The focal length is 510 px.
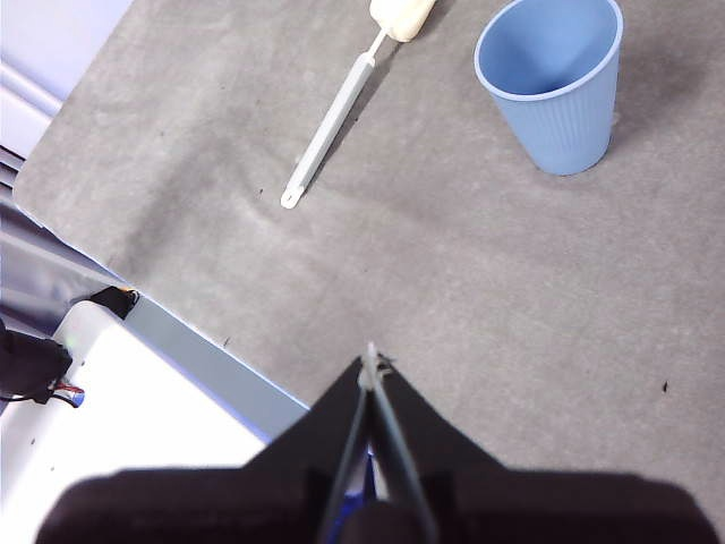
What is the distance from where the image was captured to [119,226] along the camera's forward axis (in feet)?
1.955

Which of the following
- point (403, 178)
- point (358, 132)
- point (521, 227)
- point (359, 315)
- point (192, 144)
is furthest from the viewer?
point (192, 144)

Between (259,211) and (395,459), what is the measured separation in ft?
1.440

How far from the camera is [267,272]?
472 millimetres

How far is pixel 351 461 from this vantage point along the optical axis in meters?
0.097

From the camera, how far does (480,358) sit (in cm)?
35.7

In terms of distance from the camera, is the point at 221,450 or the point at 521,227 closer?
the point at 521,227

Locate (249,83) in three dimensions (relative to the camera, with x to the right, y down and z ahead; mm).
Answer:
(-139, -214, 585)

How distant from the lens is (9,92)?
106.5cm

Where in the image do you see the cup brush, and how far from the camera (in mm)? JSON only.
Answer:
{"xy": [339, 107], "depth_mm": 489}

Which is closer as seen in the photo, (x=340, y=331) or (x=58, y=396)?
(x=340, y=331)

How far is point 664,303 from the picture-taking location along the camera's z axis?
1.045ft

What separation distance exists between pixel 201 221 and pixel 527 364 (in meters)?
0.362

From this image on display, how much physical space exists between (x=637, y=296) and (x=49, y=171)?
2.442 feet

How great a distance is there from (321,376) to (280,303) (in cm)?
8.3

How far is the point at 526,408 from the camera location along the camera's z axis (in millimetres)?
332

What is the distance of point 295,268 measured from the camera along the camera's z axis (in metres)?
0.459

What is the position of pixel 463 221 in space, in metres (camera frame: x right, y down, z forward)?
(0.073, -0.039, 0.401)
